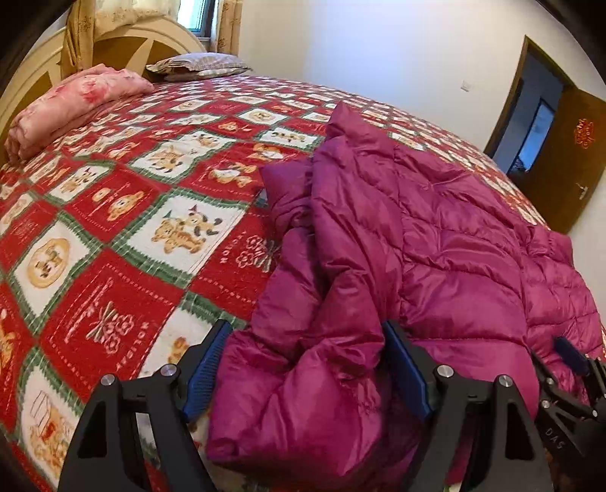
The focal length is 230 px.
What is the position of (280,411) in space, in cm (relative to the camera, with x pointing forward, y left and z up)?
(7.1, 0.9, -5.4)

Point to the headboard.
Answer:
(125, 45)

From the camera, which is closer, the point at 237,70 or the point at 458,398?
the point at 458,398

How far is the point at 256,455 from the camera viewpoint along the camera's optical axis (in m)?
0.060

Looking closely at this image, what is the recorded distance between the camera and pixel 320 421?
67mm

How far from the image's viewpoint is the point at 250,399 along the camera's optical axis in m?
0.076

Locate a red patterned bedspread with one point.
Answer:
(113, 212)

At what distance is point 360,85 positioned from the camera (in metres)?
1.602

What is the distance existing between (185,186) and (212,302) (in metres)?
0.136

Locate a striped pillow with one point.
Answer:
(197, 66)

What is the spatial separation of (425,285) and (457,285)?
0.022 meters

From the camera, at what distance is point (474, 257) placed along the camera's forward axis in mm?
127

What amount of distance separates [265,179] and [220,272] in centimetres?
7.7

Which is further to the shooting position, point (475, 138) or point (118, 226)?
point (475, 138)

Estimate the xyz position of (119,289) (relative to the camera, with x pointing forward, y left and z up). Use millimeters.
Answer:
(113, 119, -19)

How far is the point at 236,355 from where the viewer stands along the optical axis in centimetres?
9.2

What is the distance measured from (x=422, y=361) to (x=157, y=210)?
21.0 cm

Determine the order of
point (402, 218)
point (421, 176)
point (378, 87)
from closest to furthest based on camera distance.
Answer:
point (402, 218), point (421, 176), point (378, 87)

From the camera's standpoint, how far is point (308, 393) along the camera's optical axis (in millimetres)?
73

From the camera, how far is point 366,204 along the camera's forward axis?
0.412 feet

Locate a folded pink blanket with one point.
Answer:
[72, 102]
